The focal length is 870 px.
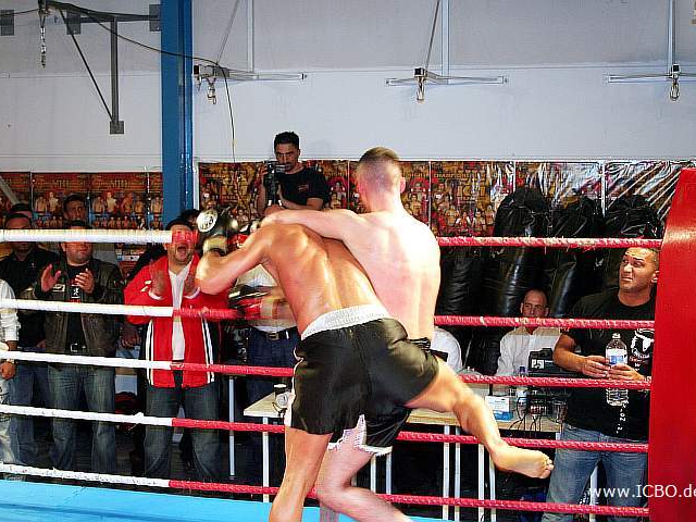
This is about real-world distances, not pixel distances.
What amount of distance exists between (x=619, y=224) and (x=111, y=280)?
2949mm

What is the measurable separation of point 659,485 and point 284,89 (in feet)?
15.4

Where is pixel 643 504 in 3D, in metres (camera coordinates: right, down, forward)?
(1.15, 0.95, 3.40)

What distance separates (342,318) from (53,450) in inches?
133

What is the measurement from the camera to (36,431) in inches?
234

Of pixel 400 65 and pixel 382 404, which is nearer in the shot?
pixel 382 404

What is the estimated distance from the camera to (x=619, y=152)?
226 inches

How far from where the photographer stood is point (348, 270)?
228 cm

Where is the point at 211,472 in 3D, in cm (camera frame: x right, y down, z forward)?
(-70, 108, 441)

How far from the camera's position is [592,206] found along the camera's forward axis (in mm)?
5532

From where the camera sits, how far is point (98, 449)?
14.5 ft

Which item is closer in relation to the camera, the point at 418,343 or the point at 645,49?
the point at 418,343

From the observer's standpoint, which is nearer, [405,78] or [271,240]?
[271,240]

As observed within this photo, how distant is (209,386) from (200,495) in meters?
0.65

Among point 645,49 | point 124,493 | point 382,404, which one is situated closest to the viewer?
point 382,404

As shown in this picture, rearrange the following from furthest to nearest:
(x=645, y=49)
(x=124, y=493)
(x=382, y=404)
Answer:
(x=645, y=49), (x=124, y=493), (x=382, y=404)

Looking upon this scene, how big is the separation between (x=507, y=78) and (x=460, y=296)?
1.55 m

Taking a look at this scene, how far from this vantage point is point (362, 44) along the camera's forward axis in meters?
6.00

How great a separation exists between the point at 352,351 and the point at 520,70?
4.09 meters

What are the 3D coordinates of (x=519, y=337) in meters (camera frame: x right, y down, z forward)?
(0.93, 0.42, 4.73)

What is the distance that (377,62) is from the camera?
5981 millimetres

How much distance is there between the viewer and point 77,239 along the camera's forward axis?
276 cm

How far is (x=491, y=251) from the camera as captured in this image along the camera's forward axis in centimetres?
547
